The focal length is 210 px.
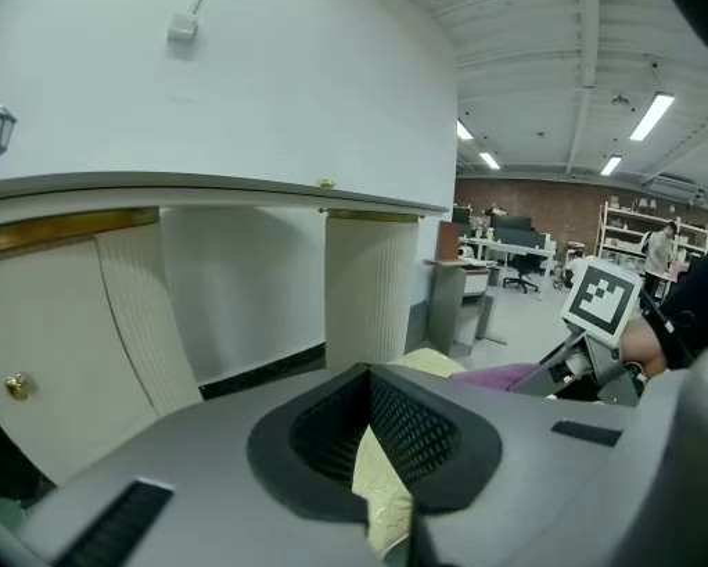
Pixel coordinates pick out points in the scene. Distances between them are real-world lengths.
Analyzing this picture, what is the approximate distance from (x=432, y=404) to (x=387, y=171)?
1.160 metres

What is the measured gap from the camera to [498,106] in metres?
2.009

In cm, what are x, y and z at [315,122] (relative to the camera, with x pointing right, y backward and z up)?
(-16.7, -68.9, 63.7)

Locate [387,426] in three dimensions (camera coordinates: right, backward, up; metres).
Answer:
(0.015, -0.092, -0.070)

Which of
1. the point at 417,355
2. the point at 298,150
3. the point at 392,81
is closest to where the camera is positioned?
the point at 417,355

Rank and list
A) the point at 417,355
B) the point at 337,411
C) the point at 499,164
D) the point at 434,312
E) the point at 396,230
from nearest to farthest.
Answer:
the point at 337,411
the point at 417,355
the point at 396,230
the point at 434,312
the point at 499,164

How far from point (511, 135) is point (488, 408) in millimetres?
4859

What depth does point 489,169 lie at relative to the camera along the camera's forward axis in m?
4.577

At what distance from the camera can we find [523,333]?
1729 millimetres

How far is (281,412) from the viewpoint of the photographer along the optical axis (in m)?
0.071

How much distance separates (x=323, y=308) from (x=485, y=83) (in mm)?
3219

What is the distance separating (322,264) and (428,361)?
0.629m

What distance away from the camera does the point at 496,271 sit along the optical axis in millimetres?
3223

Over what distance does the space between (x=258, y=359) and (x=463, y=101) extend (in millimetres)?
3824

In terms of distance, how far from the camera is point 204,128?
46.6 cm

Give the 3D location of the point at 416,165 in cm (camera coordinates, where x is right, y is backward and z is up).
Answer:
(39.6, -117.3, 75.6)

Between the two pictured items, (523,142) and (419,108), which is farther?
(523,142)

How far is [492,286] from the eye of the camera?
10.429 ft

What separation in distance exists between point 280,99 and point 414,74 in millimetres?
1020

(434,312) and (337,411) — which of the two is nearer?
(337,411)

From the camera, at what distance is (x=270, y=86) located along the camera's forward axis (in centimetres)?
53.1

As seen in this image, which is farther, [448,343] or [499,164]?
[499,164]

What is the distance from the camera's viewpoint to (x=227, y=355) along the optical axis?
2.413 ft
